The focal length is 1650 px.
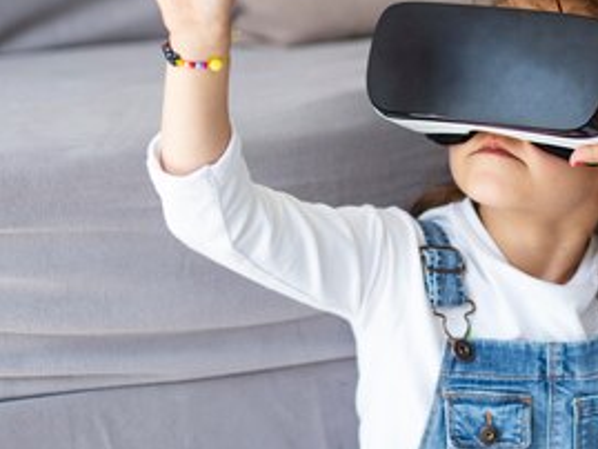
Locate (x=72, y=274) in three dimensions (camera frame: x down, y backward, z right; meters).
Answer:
(0.04, -1.39, -0.19)

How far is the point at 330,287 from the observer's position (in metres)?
1.27

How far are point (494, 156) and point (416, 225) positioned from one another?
0.32ft

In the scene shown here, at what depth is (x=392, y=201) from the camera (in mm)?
1487

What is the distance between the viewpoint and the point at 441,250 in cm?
130

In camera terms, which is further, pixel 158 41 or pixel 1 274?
pixel 158 41

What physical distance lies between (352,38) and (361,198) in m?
0.49

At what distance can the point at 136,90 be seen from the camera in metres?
1.61

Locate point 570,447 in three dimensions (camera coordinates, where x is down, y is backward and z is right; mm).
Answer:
(176, -1280, 212)

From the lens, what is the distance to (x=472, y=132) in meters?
1.28

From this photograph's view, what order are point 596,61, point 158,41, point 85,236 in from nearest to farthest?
point 596,61, point 85,236, point 158,41

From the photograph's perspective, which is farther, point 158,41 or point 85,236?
point 158,41

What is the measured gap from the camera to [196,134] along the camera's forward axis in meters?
1.16

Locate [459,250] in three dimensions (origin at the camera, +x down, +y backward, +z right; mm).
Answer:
(21, -1318, 128)

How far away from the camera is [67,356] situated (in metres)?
1.40

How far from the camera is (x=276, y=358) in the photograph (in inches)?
57.4

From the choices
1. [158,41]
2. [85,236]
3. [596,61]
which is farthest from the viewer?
[158,41]

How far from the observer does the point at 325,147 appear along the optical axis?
1459mm

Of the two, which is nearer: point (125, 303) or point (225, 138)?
point (225, 138)

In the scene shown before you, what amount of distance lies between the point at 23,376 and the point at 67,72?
0.46m

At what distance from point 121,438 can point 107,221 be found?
188 millimetres

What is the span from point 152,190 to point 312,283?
0.21 meters

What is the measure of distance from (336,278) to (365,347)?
8cm
